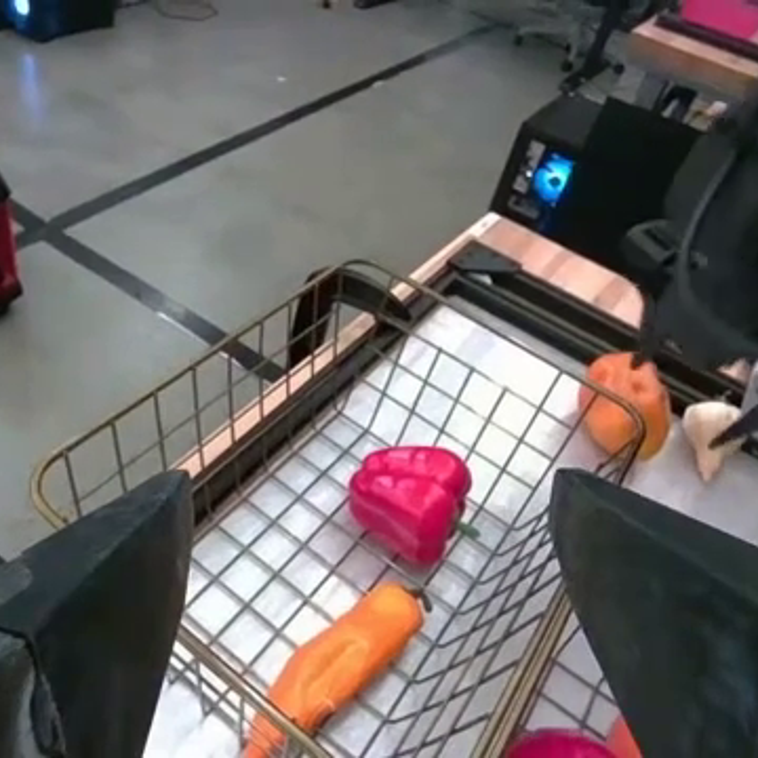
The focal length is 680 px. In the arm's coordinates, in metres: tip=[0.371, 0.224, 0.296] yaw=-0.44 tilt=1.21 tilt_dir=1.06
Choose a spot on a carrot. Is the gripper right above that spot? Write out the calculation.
Carrot: pixel (346, 647)
Where the gripper would land: below the picture
Offset right in the picture ≈ 0.054 m
Offset up in the picture ≈ 0.111 m
Picture right, in the arm's axes = (cos(yaw), sin(yaw)) = (cos(-0.44), sin(-0.44)) = (0.905, -0.426)
Picture up, in the arm's axes = (-sin(yaw), cos(yaw)) = (0.426, 0.905)
Move = offset right × picture right + offset up × picture up = 0.054 × (0.905, -0.426) + 0.111 × (0.426, 0.905) = (0.096, 0.077) m
New position = tip + move = (0.371, 0.224) + (0.096, 0.077) = (0.467, 0.301) m
Distance to move = √(0.096² + 0.077²) = 0.123 m
Lined up (within 0.02 m)? 0.123 ≥ 0.02, so no
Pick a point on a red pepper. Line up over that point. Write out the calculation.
Red pepper: pixel (413, 502)
Where the gripper would land: below the picture
Offset right in the picture ≈ 0.095 m
Offset up in the picture ≈ 0.202 m
Picture right, in the arm's axes = (cos(yaw), sin(yaw)) = (cos(-0.44), sin(-0.44)) = (0.905, -0.426)
Picture up, in the arm's axes = (-sin(yaw), cos(yaw)) = (0.426, 0.905)
Move = offset right × picture right + offset up × picture up = 0.095 × (0.905, -0.426) + 0.202 × (0.426, 0.905) = (0.172, 0.142) m
New position = tip + move = (0.371, 0.224) + (0.172, 0.142) = (0.543, 0.366) m
Distance to move = √(0.172² + 0.142²) = 0.223 m
Lined up before moving (within 0.02 m)? 0.223 ≥ 0.02, so no
